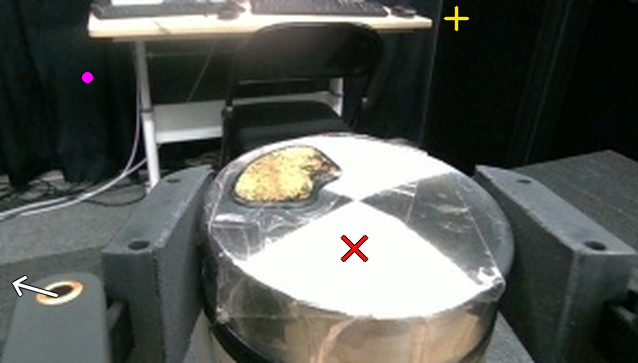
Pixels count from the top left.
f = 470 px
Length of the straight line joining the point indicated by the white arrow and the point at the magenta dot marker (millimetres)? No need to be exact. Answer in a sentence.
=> As the crow flies, the point indicated by the white arrow to the point at the magenta dot marker is 1853 millimetres.
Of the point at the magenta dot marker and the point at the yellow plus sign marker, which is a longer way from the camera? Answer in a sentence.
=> Between the point at the magenta dot marker and the point at the yellow plus sign marker, the one lying at greater depth is the point at the magenta dot marker.
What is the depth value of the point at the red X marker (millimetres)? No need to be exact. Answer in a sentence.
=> Seen from the camera, the point at the red X marker lies at a depth of 75 millimetres.
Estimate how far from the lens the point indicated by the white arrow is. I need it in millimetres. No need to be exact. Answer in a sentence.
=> The point indicated by the white arrow sits 238 millimetres from the camera.
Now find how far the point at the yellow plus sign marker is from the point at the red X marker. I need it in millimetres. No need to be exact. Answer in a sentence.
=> From the point at the red X marker to the point at the yellow plus sign marker it is 1107 millimetres.
